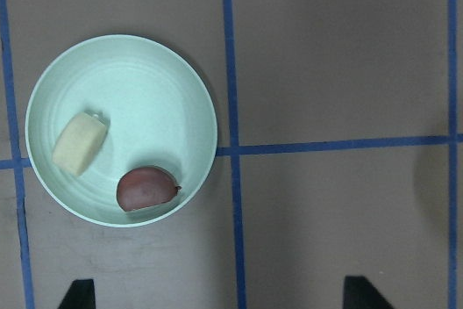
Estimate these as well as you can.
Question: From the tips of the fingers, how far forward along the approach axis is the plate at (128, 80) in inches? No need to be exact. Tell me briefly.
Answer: Roughly 12 in.

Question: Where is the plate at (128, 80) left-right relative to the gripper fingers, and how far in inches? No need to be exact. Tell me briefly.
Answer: 3 in left or so.

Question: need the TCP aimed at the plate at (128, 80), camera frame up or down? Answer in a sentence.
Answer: It has to go up to point at the plate at (128, 80).

